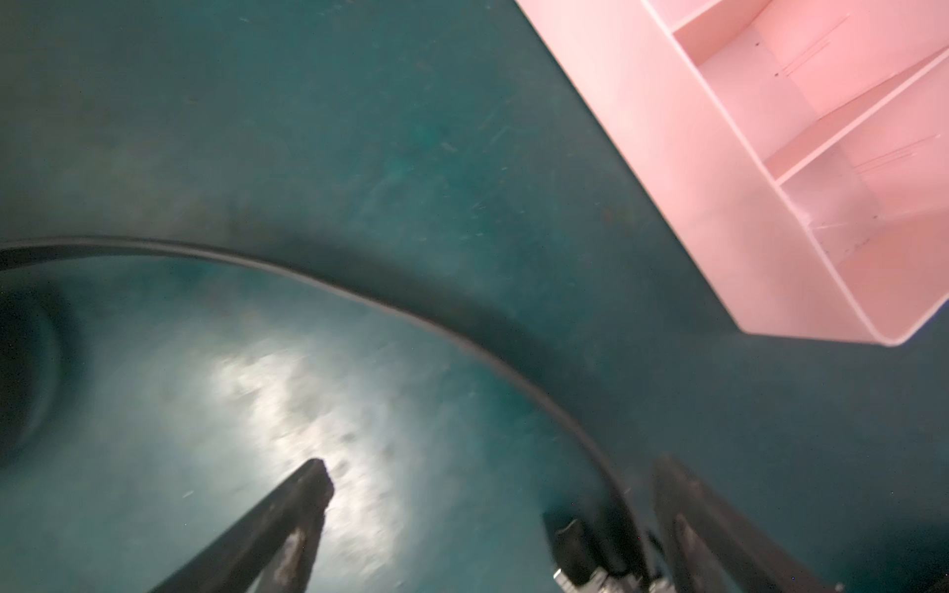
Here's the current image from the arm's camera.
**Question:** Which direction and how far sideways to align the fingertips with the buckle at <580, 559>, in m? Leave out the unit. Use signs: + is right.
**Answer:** 0.053

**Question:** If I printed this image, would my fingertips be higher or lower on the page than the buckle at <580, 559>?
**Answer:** higher

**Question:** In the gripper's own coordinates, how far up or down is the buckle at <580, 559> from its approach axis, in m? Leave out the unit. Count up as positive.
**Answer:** -0.112

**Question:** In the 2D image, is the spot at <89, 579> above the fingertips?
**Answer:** no

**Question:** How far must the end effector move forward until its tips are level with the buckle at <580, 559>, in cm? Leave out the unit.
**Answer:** 3.8

